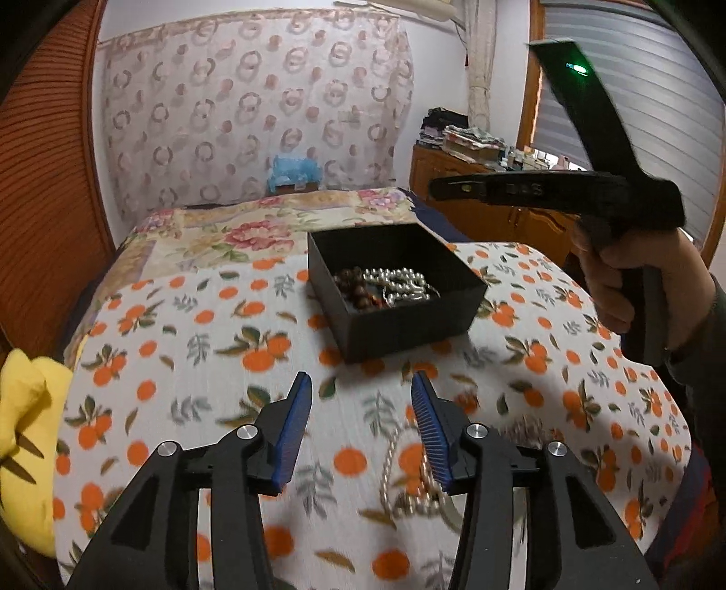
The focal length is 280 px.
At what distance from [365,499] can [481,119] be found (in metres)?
2.341

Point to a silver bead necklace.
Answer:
(402,283)

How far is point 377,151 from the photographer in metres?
1.928

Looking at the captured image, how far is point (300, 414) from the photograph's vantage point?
3.90 inches

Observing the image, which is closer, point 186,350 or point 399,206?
point 186,350

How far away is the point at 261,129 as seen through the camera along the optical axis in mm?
1562

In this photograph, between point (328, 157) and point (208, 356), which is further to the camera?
point (328, 157)

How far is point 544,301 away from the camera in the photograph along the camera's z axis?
31.7cm

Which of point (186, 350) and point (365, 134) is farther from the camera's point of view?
point (365, 134)

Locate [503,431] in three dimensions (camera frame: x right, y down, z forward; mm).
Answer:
(108, 94, 180)

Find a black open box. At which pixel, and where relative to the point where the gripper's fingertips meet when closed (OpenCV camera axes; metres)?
[410,312], offset (0.036, -0.032, 0.073)

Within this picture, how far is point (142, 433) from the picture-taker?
0.145 meters

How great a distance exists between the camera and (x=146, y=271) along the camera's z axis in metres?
0.706

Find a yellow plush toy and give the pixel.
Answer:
(22,430)

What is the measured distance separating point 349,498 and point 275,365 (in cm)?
11.8

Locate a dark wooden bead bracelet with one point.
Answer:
[356, 285]

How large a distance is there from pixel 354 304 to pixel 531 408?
0.624 ft

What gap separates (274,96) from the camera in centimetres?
143.7

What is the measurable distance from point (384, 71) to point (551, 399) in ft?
7.441

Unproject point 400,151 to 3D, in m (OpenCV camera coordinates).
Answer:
(0.318, -1.301, 2.039)

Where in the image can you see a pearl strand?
(408, 476)

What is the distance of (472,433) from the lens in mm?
74
